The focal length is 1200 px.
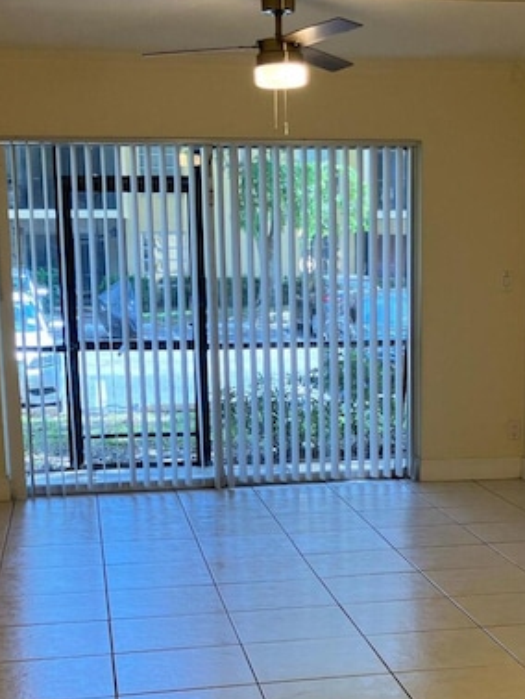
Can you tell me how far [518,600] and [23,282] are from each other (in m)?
3.68

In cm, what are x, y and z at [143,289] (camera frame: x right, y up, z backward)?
(-70, 34, -722)

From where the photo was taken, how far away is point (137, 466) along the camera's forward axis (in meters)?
7.31

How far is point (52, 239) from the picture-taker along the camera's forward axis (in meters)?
7.15

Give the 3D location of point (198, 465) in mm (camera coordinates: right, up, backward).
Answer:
(-393, -715, -7410)

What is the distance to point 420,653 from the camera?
4.12m

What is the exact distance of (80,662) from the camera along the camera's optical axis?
4125mm

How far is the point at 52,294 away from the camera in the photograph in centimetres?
719

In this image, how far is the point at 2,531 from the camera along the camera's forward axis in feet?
20.4

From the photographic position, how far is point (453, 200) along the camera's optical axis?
7.36 meters

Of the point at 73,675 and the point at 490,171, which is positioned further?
the point at 490,171

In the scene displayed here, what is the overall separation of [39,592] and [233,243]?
2863 millimetres

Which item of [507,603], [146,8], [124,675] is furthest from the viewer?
[146,8]

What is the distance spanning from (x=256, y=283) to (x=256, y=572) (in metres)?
2.43

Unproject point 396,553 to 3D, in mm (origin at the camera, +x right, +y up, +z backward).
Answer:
(632, -962, -5572)

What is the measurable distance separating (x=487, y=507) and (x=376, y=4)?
2.70 m

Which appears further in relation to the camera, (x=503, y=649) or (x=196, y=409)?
(x=196, y=409)

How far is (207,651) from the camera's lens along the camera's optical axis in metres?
4.20

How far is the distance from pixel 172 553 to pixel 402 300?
8.25 feet

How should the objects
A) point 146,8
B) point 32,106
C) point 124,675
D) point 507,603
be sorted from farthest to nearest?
point 32,106, point 146,8, point 507,603, point 124,675

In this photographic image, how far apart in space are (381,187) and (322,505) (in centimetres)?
201

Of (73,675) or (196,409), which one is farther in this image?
(196,409)

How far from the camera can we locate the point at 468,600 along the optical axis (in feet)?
15.7
